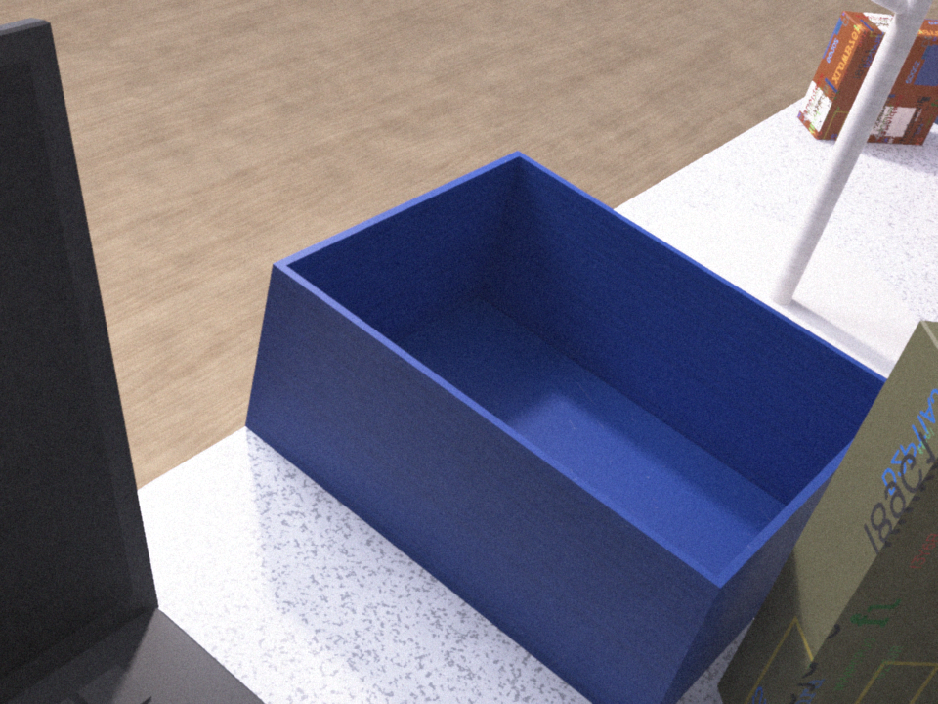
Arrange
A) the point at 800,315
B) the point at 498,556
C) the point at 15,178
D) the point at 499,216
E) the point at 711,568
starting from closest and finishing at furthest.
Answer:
1. the point at 15,178
2. the point at 498,556
3. the point at 711,568
4. the point at 499,216
5. the point at 800,315

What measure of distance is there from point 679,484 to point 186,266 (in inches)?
51.49

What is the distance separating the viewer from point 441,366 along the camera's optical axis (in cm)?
59.3

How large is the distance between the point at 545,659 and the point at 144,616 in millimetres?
140

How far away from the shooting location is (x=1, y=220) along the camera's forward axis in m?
0.365

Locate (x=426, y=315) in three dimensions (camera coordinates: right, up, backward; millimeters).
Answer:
(-19, 16, -606)

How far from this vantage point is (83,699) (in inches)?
16.27

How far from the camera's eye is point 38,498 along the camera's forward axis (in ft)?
1.305

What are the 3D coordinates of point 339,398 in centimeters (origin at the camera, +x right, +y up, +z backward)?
(-4.7, -1.7, -49.6)

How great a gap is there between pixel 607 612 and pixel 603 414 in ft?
0.507

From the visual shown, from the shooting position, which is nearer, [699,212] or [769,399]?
[769,399]

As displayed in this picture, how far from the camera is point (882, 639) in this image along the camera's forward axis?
0.425m

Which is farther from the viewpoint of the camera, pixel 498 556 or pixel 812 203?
pixel 812 203

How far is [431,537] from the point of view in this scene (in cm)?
49.3

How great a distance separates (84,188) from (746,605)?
1548mm

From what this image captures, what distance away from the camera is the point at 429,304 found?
23.73 inches

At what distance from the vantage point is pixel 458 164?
2.141m
